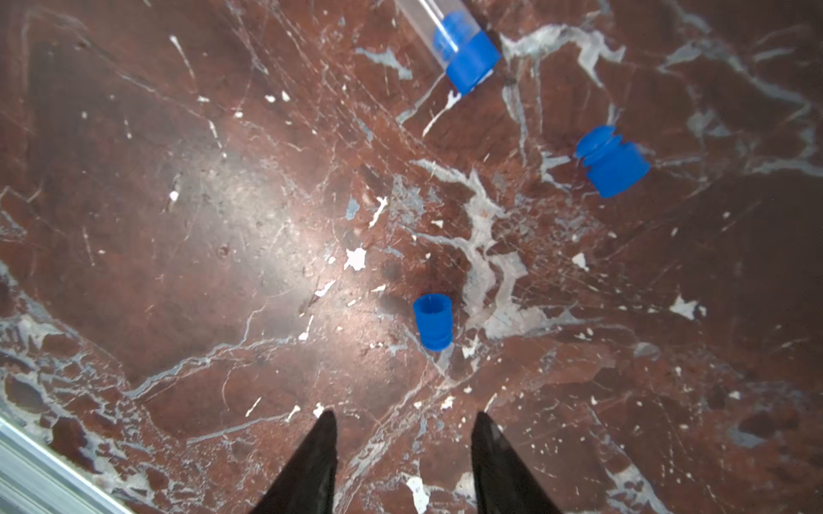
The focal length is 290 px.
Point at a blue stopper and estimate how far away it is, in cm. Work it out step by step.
Location: (432, 306)
Opposite edges: (416, 323), (452, 321)
Apparent size = √((452 - 416)² + (323 - 321)²) = 36 px
True size ≈ 1.5 cm
Distance from the camera = focal length · true size / apparent size = 290 · 1.5 / 36 = 12.1 cm
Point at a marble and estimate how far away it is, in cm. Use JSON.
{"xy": [232, 143], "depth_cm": 11.8}
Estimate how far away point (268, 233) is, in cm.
12.8
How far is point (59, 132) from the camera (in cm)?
12.2
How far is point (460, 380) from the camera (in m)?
0.141
